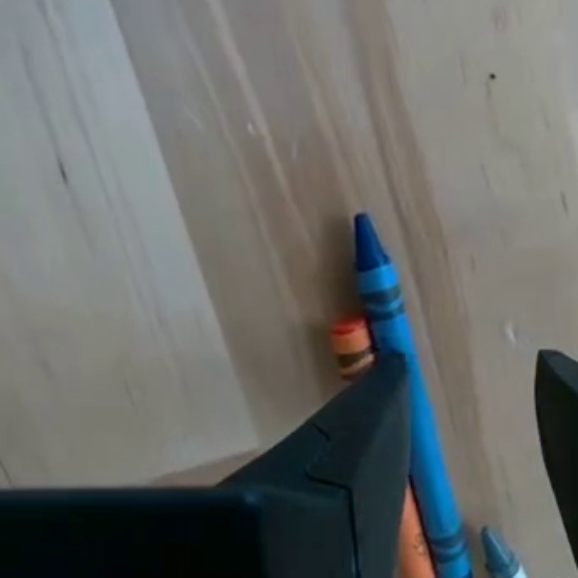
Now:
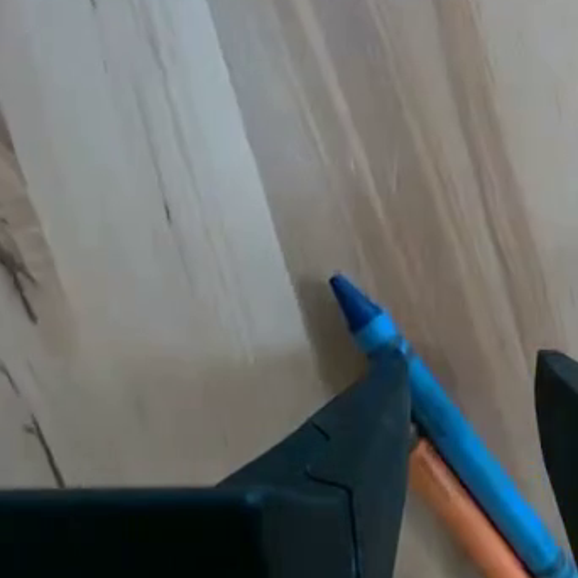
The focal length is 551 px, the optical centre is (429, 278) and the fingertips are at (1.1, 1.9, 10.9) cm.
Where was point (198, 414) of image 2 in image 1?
[103, 370]
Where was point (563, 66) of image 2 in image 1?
[469, 31]
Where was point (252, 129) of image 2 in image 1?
[147, 89]
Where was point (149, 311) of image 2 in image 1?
[48, 270]
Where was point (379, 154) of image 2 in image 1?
[279, 118]
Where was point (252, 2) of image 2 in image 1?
out of view
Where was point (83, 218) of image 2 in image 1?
out of view
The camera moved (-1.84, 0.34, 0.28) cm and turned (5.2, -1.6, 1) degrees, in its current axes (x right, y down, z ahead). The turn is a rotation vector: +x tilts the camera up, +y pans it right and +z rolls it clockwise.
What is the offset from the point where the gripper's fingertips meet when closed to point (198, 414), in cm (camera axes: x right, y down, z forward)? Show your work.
Same point in image 1: (103, 370)
Lens distortion: small
With the camera's turn undone = (103, 370) rotated by (-5.2, 1.6, -1) degrees = (119, 426)
Parallax in x = 119 − 198 = -79 px
Pixels from centre = 119 − 429 = -310 px
Depth = (focal length × move right − pixels from centre × move ahead) ÷ parallax = (551 × (-1.84) − (-310) × 0.28) ÷ (-79) = (-1013.84 − (-86.8)) ÷ (-79) = -927.04 ÷ (-79) = 11.7 cm
Right of the camera = (x − centre x) × depth ÷ focal length = (198 − 429) × 11.7 ÷ 551 = -4.9 cm
Down from the camera = (y − centre y) × depth ÷ focal length = (414 − 278) × 11.7 ÷ 551 = 2.9 cm
From the fingertips = (right, down, depth) − fingertips = (-4.9, 2.9, 11.7) − (1.1, 1.9, 10.9) = (-6.0, 1.0, 0.8) cm
Would the fingertips close on that exact spot? no
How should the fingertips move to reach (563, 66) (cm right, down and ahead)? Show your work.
Same point in image 1: (469, 31)
Lens distortion: small
With the camera's turn undone = (469, 31) rotated by (-5.2, 1.6, -1) degrees = (479, 88)
Parallax in x = 479 − 563 = -84 px
Pixels from centre = 479 − 429 = 50 px
Depth = (focal length × move right − pixels from centre × move ahead) ÷ parallax = (551 × (-1.84) − 50 × 0.28) ÷ (-84) = (-1013.84 − 14) ÷ (-84) = -1027.84 ÷ (-84) = 12.2 cm
Right of the camera = (x − centre x) × depth ÷ focal length = (563 − 429) × 12.2 ÷ 551 = 3.0 cm
Down from the camera = (y − centre y) × depth ÷ focal length = (66 − 278) × 12.2 ÷ 551 = -4.7 cm
From the fingertips = (right, down, depth) − fingertips = (3.0, -4.7, 12.2) − (1.1, 1.9, 10.9) = (1.9, -6.6, 1.3) cm
Would the fingertips close on that exact spot? no
